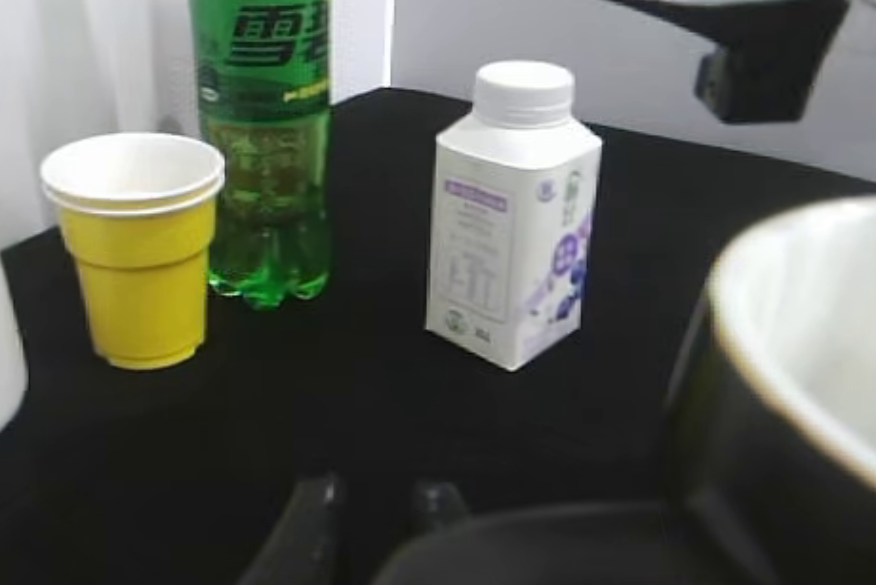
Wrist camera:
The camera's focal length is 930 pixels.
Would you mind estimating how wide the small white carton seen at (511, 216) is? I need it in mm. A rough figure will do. 68 millimetres
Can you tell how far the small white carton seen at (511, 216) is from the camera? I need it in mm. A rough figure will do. 380 millimetres
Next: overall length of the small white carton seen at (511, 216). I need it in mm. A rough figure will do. 129 millimetres
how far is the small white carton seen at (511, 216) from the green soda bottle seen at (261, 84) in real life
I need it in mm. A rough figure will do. 120 millimetres
